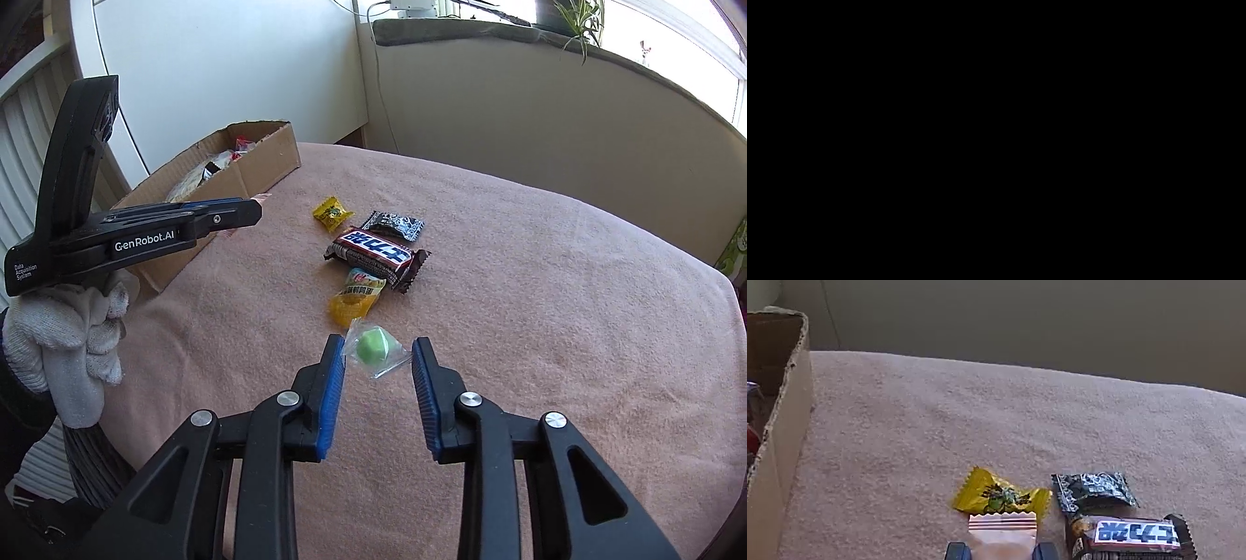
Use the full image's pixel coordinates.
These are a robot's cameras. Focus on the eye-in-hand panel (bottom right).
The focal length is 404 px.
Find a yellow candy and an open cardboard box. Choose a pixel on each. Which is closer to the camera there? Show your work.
Yellow candy: at (1002, 499), depth ≈ 21.0 cm
Open cardboard box: at (774, 488), depth ≈ 15.5 cm
Comparison: 15.5 < 21.0
Answer: open cardboard box
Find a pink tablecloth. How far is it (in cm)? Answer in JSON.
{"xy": [1239, 461], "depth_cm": 29.1}
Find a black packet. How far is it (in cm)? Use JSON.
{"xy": [1095, 489], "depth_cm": 22.7}
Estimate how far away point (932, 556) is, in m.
0.187
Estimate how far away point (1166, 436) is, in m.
0.296
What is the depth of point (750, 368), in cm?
22.4
